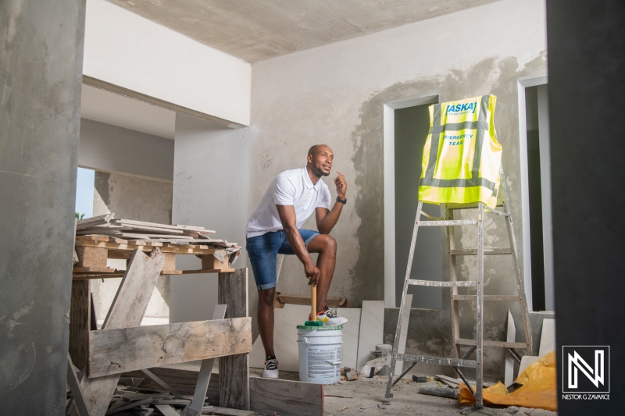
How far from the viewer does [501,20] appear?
14.5 feet

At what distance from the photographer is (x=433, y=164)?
3.60 m

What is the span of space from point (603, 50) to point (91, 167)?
821 centimetres

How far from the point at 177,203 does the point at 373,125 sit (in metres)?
2.53

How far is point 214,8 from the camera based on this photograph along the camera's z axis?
15.6 feet

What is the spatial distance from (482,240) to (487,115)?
33.1 inches

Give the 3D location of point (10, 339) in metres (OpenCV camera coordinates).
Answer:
(-0.93, 0.41, 1.64)

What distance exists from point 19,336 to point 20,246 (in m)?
0.28

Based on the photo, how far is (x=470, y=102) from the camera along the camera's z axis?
3568 mm

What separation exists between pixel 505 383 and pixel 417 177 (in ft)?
10.5

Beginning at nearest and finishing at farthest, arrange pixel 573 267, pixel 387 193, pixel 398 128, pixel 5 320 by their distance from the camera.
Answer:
pixel 573 267
pixel 5 320
pixel 387 193
pixel 398 128

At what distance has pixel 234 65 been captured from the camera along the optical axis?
5824 millimetres

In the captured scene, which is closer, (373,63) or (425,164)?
(425,164)

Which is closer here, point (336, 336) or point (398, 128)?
point (336, 336)

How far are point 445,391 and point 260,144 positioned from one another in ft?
10.9

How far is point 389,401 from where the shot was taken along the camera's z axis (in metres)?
3.23

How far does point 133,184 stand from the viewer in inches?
436

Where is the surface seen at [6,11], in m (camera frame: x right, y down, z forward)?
(-0.98, -0.63, 1.70)

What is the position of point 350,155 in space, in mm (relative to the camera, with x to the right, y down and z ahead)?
(365, -505, 5094)

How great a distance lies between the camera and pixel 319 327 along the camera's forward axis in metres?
3.65

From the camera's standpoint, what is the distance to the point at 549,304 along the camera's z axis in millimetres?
5148

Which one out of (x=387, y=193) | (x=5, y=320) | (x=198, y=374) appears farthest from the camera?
(x=387, y=193)
